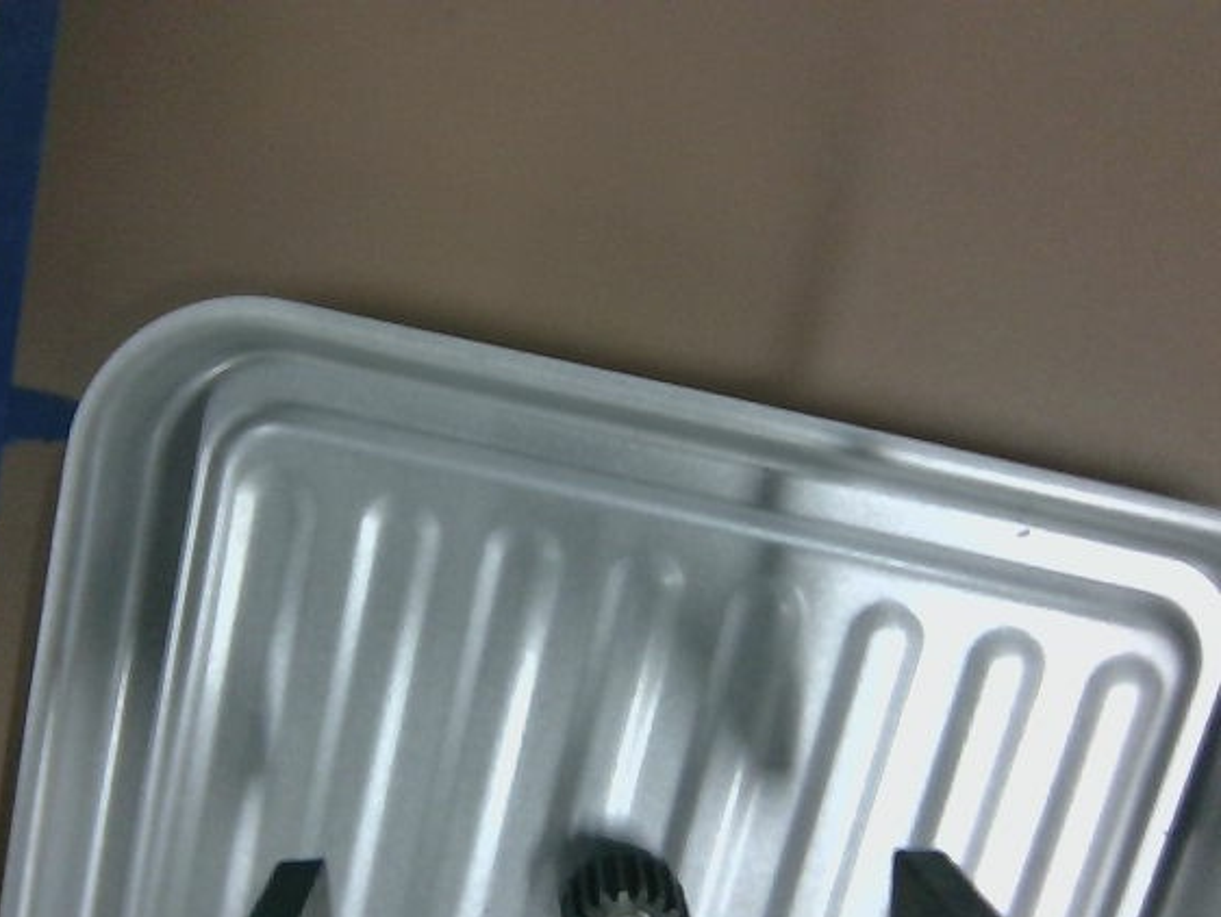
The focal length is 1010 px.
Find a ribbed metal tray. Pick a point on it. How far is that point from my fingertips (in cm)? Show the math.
Where the fingertips would meet: pixel (604, 885), depth ≈ 16.0 cm
Ribbed metal tray: pixel (422, 609), depth ≈ 16.5 cm
Forward = object depth - fingertip depth = 16.5 - 16.0 = 0.5 cm
Right of the fingertips ≈ -2.9 cm
Down from the fingertips ≈ -4.3 cm
Total distance = √(forward² + right² + down²) = √(0.5² + (-2.9)² + (-4.3)²) = 5.2 cm
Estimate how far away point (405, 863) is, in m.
0.173
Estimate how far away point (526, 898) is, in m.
0.173
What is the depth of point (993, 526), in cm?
16.0
